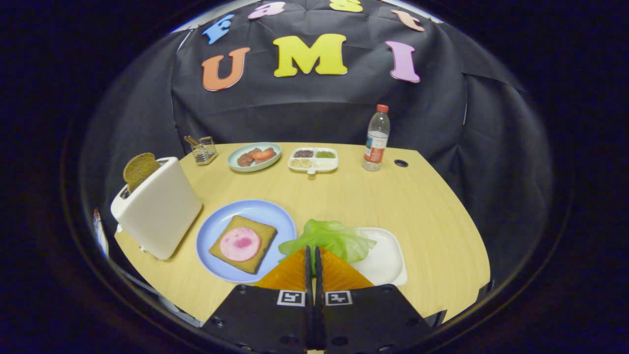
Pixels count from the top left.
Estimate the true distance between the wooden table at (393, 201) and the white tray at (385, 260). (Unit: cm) 19.3 centimetres
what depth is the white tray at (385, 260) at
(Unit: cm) 21.7 centimetres
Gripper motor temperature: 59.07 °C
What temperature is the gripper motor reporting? The gripper motor is reporting 59.07 °C.
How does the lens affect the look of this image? The wide fisheye lens curves the scene and leaves dark edges around it.
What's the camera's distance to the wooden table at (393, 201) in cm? 36.7 centimetres
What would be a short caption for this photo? Gripper holding lettuce over a sandwich-making table
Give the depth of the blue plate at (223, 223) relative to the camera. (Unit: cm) 28.3 centimetres
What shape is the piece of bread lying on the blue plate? Roughly square
